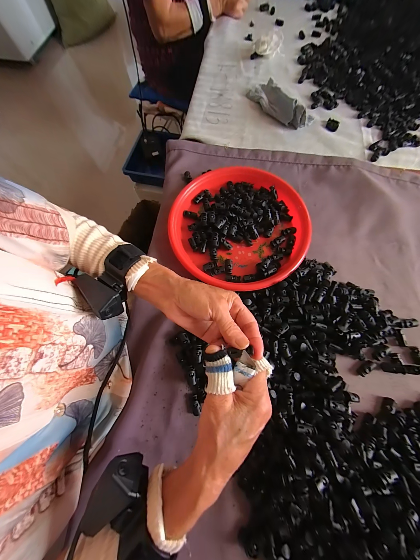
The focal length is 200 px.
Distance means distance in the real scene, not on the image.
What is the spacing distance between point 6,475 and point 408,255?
604mm

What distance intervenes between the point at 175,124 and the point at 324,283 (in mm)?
985

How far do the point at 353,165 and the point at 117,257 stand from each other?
1.627 ft

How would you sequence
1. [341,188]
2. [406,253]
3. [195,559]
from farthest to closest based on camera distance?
[341,188] > [406,253] > [195,559]

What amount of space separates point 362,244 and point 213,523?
0.496m

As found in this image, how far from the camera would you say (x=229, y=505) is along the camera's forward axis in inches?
10.35

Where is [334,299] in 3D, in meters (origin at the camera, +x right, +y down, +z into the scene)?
(0.198, 0.031, 0.311)

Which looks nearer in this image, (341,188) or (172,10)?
(341,188)

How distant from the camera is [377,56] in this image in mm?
486

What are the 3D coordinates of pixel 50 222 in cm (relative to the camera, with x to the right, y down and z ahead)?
(-18.0, -6.4, 21.9)

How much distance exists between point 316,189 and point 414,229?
0.195m

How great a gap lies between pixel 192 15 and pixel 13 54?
1.605 m

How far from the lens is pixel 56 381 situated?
0.189 meters

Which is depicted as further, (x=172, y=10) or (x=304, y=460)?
(x=172, y=10)

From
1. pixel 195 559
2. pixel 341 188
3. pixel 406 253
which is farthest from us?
pixel 341 188

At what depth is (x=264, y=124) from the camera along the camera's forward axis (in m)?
0.479

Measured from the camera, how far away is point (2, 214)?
18.0cm

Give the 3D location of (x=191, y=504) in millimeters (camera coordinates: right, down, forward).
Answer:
(-15, 185, 161)

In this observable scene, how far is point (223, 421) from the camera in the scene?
0.174m

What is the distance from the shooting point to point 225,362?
0.632ft

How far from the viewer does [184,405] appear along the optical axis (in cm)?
29.6

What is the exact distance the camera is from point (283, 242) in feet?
1.213

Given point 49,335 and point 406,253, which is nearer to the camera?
point 49,335
